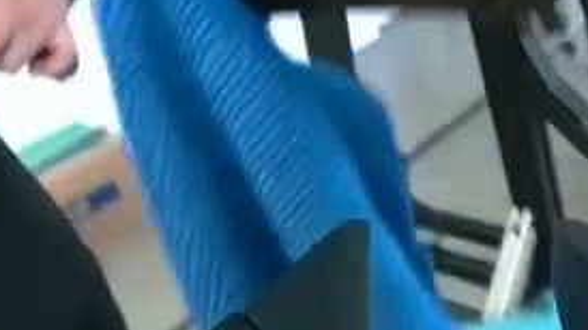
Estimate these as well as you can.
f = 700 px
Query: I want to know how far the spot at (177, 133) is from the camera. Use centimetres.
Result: Approx. 13.2 cm
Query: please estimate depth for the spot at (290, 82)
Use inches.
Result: Approx. 5.1 in
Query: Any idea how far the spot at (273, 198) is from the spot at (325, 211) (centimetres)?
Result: Approx. 1.0 cm
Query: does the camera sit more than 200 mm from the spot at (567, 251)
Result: No
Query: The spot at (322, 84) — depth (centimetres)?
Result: Approx. 13.5 cm
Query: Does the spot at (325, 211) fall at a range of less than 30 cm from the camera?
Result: Yes
